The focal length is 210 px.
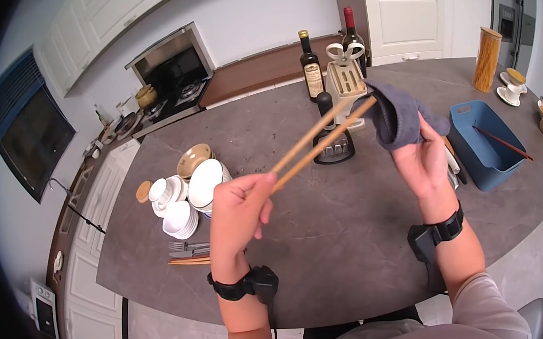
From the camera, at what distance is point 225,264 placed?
0.785 ft

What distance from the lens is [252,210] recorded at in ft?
0.80

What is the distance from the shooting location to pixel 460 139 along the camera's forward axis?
1.176 feet

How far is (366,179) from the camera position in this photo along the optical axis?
46.7 cm

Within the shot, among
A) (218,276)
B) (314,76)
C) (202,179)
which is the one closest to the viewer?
(218,276)

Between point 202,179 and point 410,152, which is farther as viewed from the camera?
point 202,179

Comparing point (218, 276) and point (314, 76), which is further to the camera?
point (314, 76)

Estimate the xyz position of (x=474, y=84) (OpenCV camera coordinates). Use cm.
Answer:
(81.1, -32.9, 47.7)

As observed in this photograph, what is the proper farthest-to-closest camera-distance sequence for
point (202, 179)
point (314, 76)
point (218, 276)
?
point (314, 76) > point (202, 179) > point (218, 276)

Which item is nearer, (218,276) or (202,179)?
(218,276)

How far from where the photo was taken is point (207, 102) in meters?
1.38

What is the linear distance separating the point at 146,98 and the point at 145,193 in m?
1.18

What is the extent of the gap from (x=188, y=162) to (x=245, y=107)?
35.3 cm

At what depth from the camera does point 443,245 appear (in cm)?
21.5

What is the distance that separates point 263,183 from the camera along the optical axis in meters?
0.25

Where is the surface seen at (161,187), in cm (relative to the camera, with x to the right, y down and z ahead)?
(-36.2, 6.4, 61.3)

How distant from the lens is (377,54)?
956 millimetres

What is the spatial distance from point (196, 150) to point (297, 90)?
481 mm

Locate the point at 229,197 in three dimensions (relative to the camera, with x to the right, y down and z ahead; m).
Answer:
(-0.049, 0.033, 0.236)

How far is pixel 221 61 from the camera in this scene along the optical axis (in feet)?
5.31

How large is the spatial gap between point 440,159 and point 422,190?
5.0 cm

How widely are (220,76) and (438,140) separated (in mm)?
1639

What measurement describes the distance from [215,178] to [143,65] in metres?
1.96
